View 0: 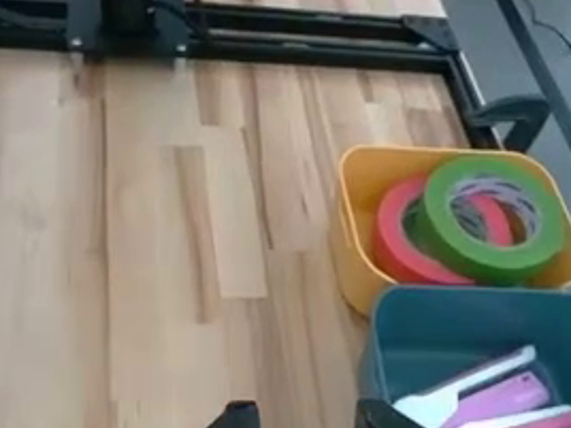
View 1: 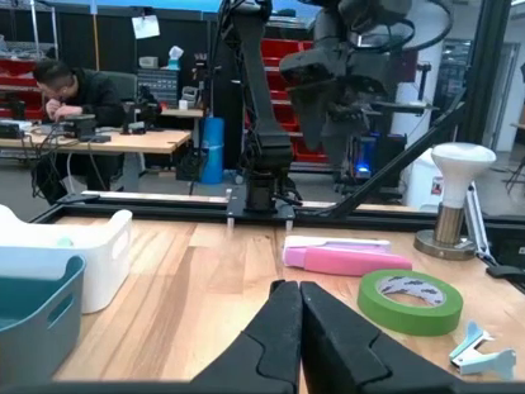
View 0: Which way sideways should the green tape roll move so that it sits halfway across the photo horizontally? left
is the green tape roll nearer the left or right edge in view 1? right
